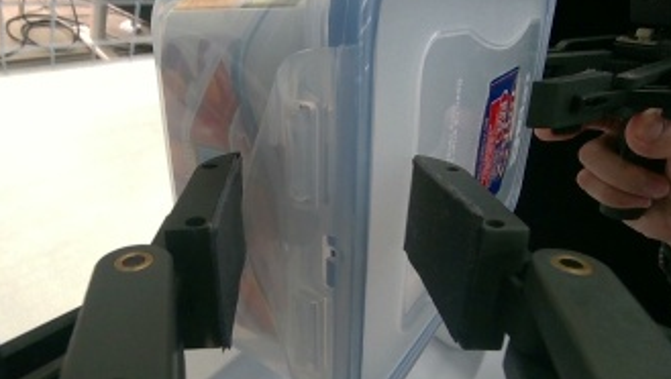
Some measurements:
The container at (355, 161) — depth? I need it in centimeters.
10.7
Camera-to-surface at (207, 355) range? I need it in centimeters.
34.9
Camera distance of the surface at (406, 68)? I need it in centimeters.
12.3
